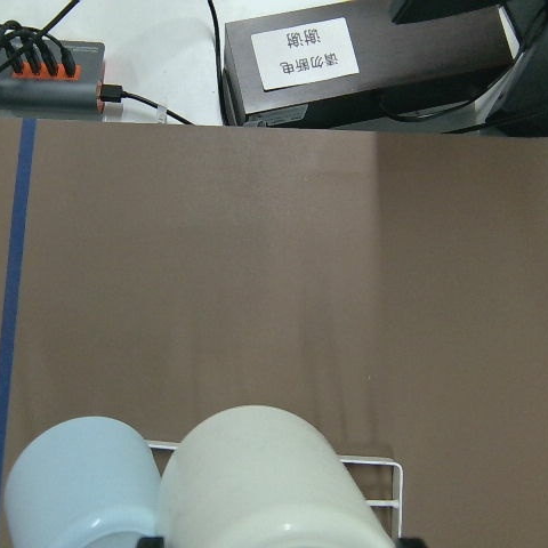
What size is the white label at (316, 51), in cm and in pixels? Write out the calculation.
Real size ≈ 8.0 cm
Opposite edges: (257, 63), (352, 45)
Size in pixels = sqrt((352 - 257)^2 + (63 - 45)^2) = 97 px
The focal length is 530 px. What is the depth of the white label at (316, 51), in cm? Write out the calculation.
Distance = focal length * real size / size in pixels = 530 * 8.0 / 97 = 43.7 cm
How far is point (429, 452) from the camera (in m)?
0.358
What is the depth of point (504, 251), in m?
0.377
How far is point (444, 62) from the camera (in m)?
0.433
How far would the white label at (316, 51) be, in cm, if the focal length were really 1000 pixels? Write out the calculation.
Distance = focal length * real size / size in pixels = 1000 * 8.0 / 97 = 82.5 cm
